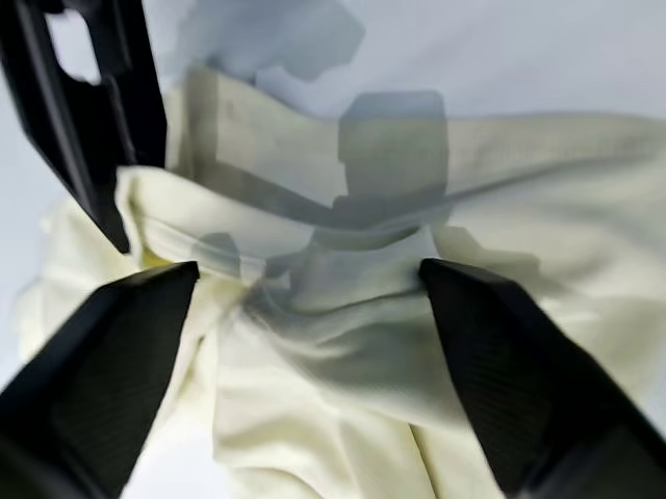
Question: Say how far point (135, 288) is from point (305, 111). Give it in mm. Just the number.
Answer: 120

Question: Work out how far point (273, 219) is from point (62, 153). Give it in mm. Just the number.
Answer: 62

Question: I'd like the distance from the camera to point (252, 92). Give it in mm. Just the number.
Answer: 155

Question: closest to cam between point (124, 109) and point (305, 111)?
Answer: point (124, 109)

